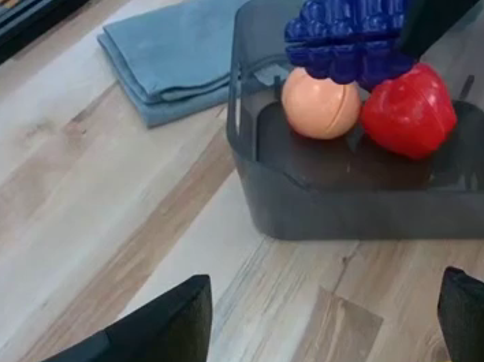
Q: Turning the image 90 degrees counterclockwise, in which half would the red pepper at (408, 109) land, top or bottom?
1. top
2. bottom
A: 1.
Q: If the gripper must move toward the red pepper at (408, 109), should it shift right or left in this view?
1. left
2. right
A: 2.
